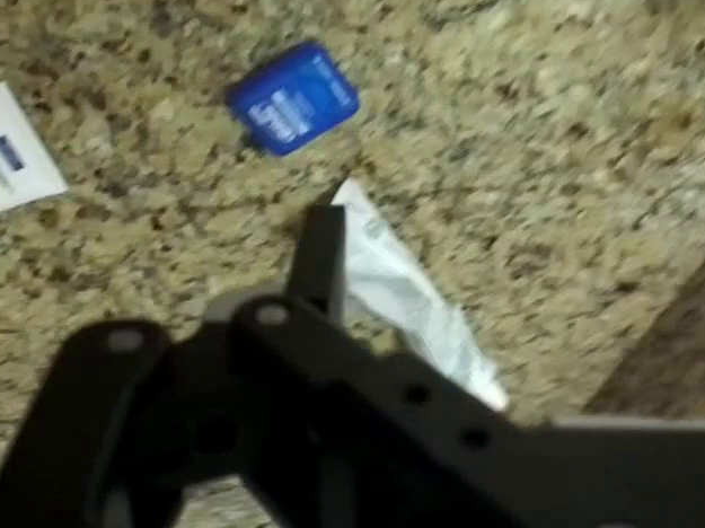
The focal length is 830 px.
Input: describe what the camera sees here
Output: A black gripper is over a speckled tan stone surface with a small blue case, a crumpled white wrapper or packet, and part of another white item at the left edge.
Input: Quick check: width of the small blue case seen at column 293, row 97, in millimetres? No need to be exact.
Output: About 52mm
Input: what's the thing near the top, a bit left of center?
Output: It's a small blue plastic case with white lettering on it.
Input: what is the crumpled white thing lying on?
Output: the speckled stone surface
